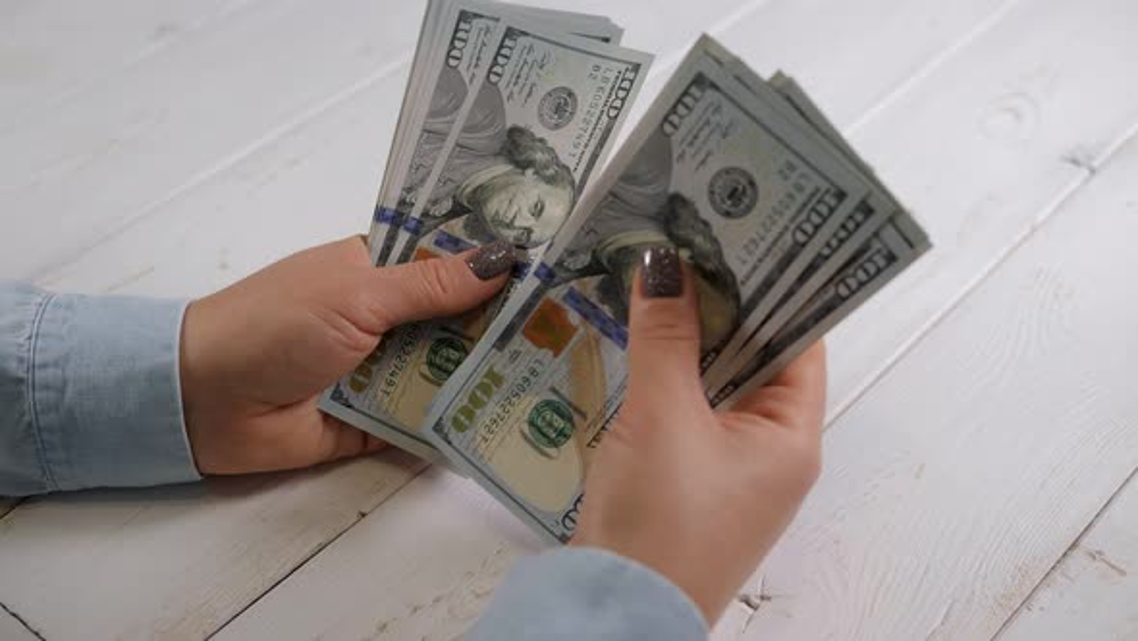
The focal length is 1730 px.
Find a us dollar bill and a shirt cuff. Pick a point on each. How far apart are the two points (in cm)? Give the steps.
Us dollar bill: at (589, 275), depth ≈ 58.0 cm
Shirt cuff: at (108, 392), depth ≈ 58.2 cm
Difference in the image plane ≈ 16.6 cm
Depth difference = 58.2 − 58.0 = 0.2 cm
Straight-line distance = √(difference in the image plane² + depth difference²) = √(16.6² + 0.2²) = 16.6 cm
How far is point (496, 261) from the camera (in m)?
0.593
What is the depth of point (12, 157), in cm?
72.7
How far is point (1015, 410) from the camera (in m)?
0.625
